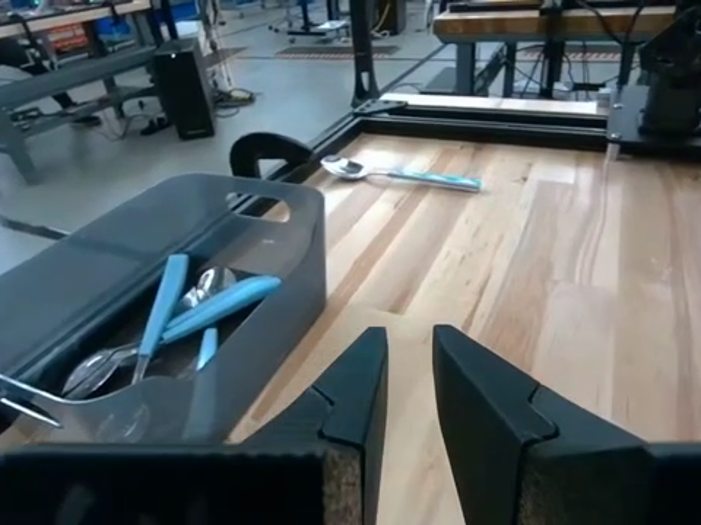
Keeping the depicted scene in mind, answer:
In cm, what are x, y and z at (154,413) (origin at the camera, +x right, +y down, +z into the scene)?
(-8.6, 6.6, 20.9)

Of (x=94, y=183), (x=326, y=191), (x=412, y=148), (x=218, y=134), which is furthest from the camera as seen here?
(x=218, y=134)

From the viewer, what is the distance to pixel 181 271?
1.143 feet

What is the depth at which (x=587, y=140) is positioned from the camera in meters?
0.52

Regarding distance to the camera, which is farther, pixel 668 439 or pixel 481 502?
pixel 668 439

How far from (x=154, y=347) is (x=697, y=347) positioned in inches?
13.21

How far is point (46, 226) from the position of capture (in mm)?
2487

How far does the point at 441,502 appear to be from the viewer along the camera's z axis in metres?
0.22

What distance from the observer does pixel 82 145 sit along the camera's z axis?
351.0 centimetres

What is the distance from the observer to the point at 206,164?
298.4 cm

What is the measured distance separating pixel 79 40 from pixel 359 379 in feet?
13.84

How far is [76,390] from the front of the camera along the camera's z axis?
0.29 metres

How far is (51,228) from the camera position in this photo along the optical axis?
246.4 centimetres

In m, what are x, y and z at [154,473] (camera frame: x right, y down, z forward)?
(-0.014, 0.016, 0.035)

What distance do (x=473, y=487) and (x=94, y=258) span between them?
1.039ft

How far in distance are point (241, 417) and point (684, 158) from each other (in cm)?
50.0

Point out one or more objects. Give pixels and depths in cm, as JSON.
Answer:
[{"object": "bin", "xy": [120, 315], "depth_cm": 34.0}]

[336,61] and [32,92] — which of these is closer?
[32,92]
